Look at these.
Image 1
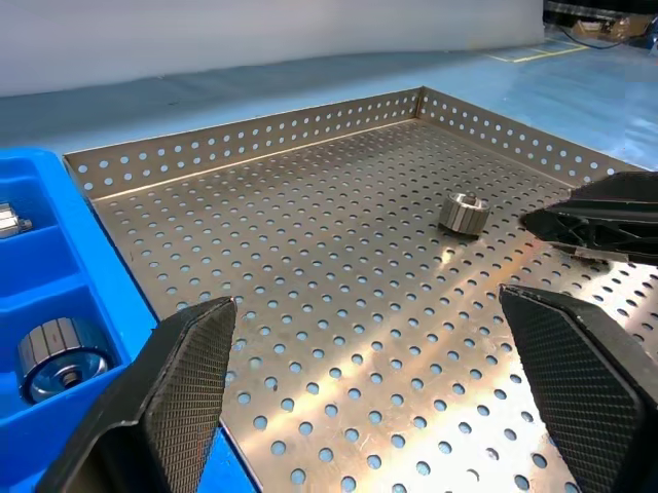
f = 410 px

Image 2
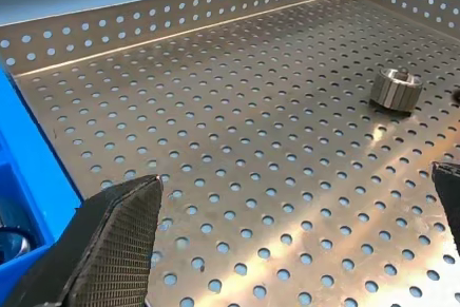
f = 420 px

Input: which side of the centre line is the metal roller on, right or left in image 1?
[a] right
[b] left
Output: a
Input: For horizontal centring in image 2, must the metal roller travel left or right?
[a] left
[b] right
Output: a
